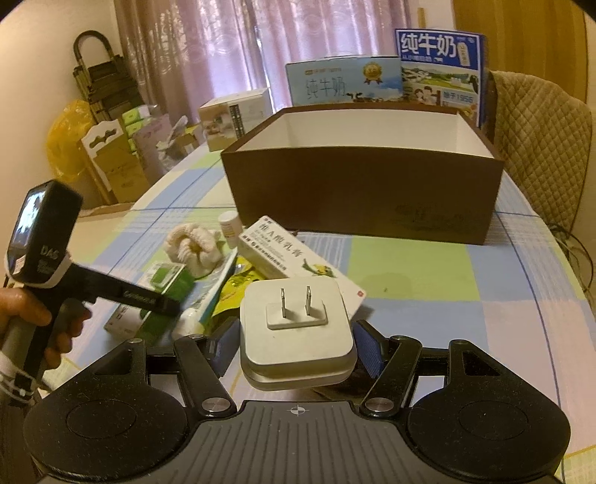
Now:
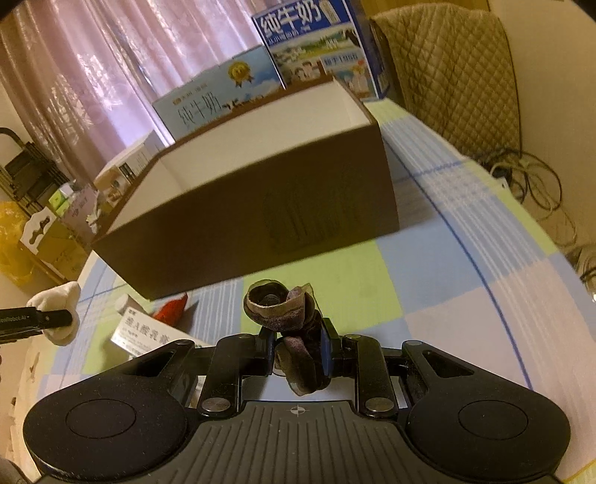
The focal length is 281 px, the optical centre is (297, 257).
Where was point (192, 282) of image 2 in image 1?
[303, 223]
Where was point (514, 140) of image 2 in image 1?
[568, 221]
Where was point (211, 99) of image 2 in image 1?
[339, 84]
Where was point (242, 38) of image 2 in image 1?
[359, 39]
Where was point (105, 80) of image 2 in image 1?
[216, 27]
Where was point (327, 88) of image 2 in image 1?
[450, 117]
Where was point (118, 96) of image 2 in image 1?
[224, 45]
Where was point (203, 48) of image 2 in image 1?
[320, 34]
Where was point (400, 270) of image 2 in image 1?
[481, 270]
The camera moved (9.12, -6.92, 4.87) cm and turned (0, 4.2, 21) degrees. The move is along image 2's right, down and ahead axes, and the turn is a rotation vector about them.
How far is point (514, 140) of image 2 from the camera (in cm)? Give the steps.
Same point in image 1: (568, 221)
Lens distortion: too large to triangulate
Depth by eye ≈ 62.3 cm
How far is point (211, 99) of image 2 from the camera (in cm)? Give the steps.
Same point in image 1: (339, 84)
Lens distortion: too large to triangulate
Depth by eye ≈ 51.5 cm
